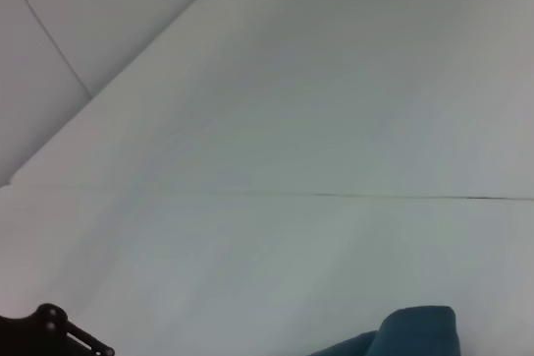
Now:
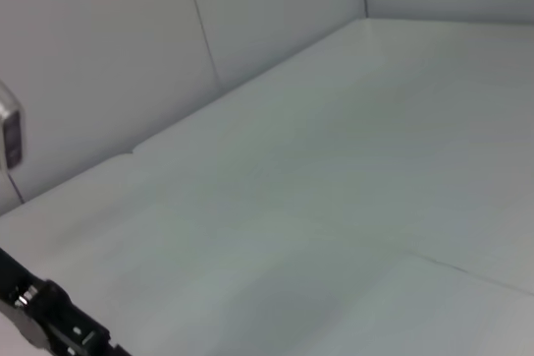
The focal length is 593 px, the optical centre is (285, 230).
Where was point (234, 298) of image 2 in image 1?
[133, 292]
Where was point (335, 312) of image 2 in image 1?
[234, 273]
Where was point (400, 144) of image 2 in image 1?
[269, 93]
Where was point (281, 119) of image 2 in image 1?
[152, 103]
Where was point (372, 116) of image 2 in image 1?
[239, 74]
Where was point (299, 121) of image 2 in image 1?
[170, 100]
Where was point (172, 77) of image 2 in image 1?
[29, 92]
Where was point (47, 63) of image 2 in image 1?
out of view
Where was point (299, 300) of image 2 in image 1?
[198, 273]
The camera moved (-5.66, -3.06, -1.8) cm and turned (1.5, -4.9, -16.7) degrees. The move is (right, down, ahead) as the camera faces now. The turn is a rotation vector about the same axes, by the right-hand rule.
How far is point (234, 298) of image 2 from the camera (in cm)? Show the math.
Match in image 1: (133, 292)
Lens distortion: small
With the camera's turn undone = (133, 292) rotated by (-1.5, 4.9, 16.7) degrees = (172, 268)
Disparity in x = 172 - 234 = -62 px
Pixels from centre = 172 - 285 = -113 px
Depth = (focal length * move right - pixels from centre * move ahead) / disparity = (593 * (-5.66) - (-113) * (-1.8)) / (-62) = (-3356.38 - 203.4) / (-62) = -3559.78 / (-62) = 57.4 cm
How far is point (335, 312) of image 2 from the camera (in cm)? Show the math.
Match in image 1: (234, 273)
Lens distortion: small
With the camera's turn undone = (234, 273) rotated by (-1.5, 4.9, 16.7) degrees = (272, 279)
Disparity in x = 272 - 335 = -63 px
Pixels from centre = 272 - 285 = -13 px
Depth = (focal length * move right - pixels from centre * move ahead) / disparity = (593 * (-5.66) - (-13) * (-1.8)) / (-63) = (-3356.38 - 23.4) / (-63) = -3379.78 / (-63) = 53.6 cm
